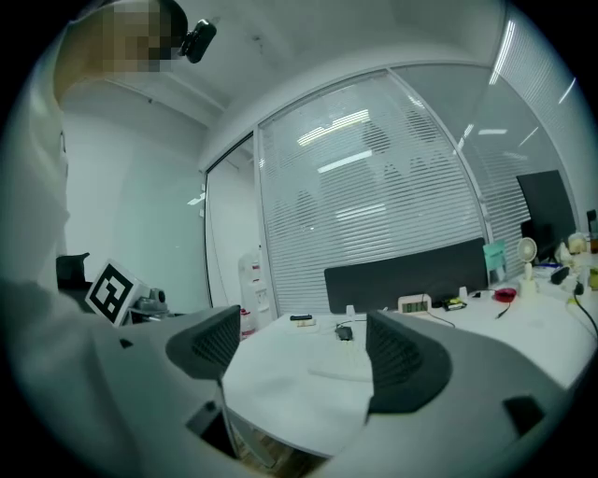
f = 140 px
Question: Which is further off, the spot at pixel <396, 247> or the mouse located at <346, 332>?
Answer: The spot at pixel <396, 247>

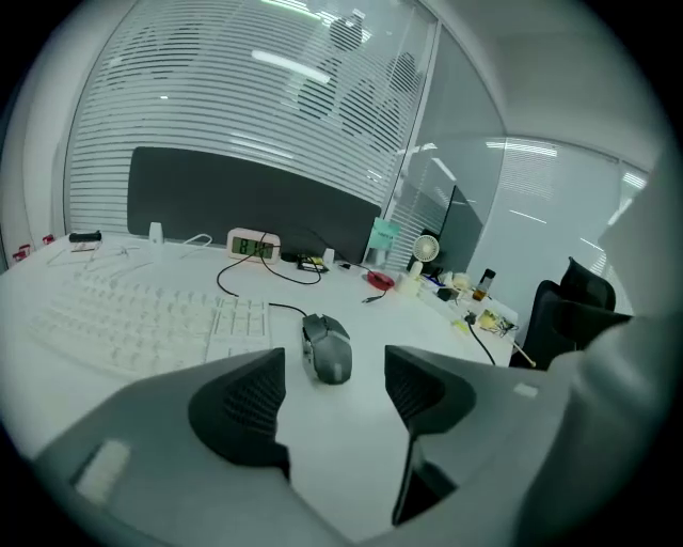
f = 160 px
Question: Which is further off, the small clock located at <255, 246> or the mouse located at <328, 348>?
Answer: The small clock

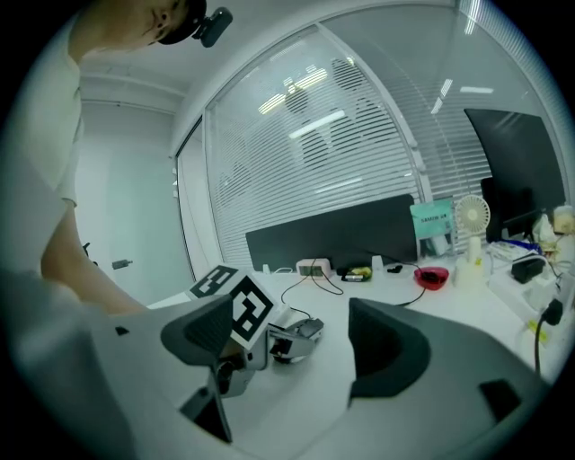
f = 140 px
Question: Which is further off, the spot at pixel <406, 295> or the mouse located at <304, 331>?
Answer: The spot at pixel <406, 295>

